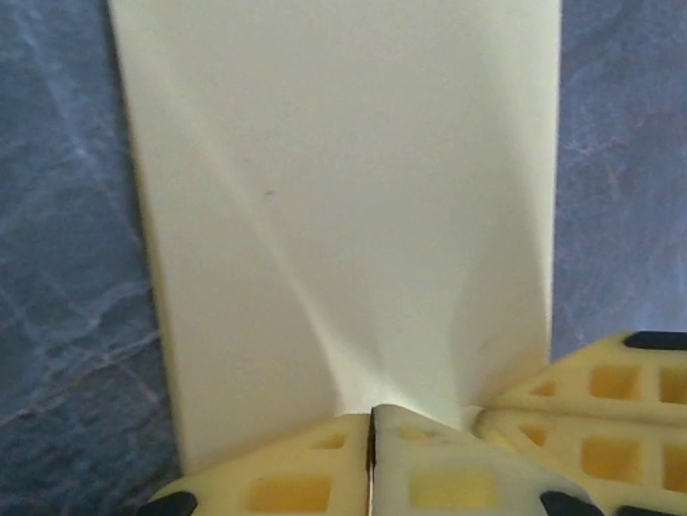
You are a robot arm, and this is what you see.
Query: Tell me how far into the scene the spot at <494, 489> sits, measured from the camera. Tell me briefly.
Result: Around 2.5 inches.
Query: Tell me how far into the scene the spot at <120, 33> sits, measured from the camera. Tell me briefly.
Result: Around 2.5 inches.
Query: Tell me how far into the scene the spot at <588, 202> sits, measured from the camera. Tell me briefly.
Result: Around 5.9 inches.
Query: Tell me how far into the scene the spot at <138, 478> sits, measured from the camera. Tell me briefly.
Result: Around 2.9 inches.
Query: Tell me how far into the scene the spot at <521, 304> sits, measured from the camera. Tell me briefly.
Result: Around 5.1 inches.
